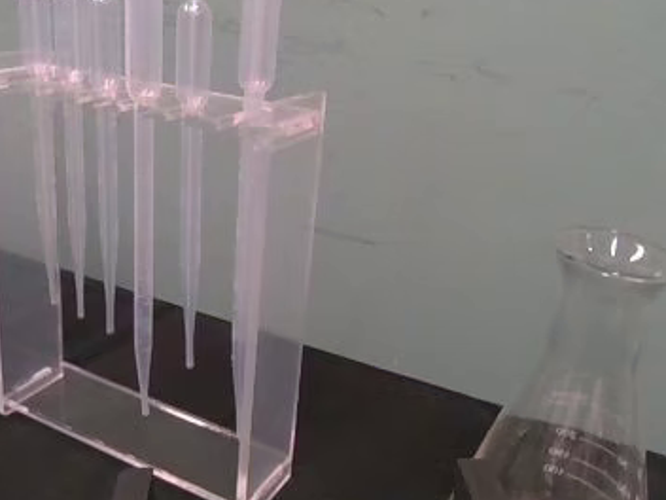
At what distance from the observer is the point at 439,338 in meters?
0.74

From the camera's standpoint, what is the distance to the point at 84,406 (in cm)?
39.7

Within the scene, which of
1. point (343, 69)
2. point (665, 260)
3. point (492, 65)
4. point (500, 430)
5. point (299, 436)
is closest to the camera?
point (665, 260)

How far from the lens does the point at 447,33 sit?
2.125 feet

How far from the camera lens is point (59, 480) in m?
0.35

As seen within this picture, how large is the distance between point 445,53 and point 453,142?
0.256 ft

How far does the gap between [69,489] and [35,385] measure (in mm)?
81

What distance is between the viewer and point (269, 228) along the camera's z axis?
287mm

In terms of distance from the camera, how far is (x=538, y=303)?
0.69 metres

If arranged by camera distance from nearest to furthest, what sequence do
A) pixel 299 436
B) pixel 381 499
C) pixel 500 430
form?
1. pixel 500 430
2. pixel 381 499
3. pixel 299 436

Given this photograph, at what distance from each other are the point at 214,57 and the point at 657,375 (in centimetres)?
50.6

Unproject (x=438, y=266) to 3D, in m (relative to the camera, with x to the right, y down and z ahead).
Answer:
(0.097, 0.015, 0.718)

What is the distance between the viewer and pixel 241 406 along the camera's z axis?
30.2 cm

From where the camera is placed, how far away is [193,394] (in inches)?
16.77

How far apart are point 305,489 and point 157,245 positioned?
1.475ft

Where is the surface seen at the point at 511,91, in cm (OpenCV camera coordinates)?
(14.9, -13.4, 64.2)

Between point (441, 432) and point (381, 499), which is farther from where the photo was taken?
point (441, 432)

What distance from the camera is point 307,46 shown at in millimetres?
703

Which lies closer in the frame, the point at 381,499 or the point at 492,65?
the point at 381,499

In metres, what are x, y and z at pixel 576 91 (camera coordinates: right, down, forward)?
(0.195, -0.129, 0.620)

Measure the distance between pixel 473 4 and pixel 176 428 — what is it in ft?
1.43

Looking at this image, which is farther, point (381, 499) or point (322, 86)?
point (322, 86)

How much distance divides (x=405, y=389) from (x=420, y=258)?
0.28 m
